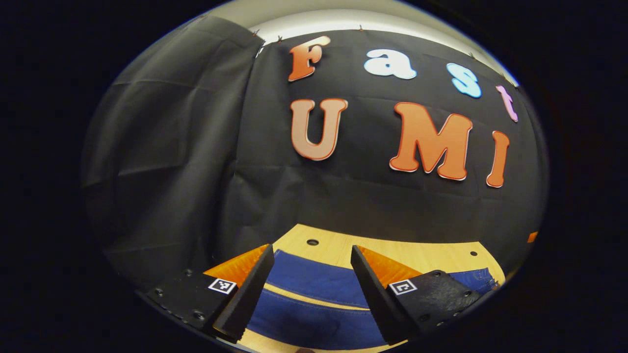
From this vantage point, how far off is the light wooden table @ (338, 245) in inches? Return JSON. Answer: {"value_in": 28.9}
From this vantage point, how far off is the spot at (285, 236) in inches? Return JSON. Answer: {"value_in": 30.7}
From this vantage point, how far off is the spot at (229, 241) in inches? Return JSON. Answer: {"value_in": 34.4}
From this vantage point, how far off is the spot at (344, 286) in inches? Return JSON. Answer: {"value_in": 16.5}
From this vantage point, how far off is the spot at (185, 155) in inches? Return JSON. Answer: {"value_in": 23.0}
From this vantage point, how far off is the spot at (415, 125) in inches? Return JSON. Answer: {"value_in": 20.8}
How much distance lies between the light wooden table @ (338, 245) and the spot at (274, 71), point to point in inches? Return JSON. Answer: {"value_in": 46.6}
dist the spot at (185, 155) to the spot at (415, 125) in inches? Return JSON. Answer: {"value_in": 42.4}
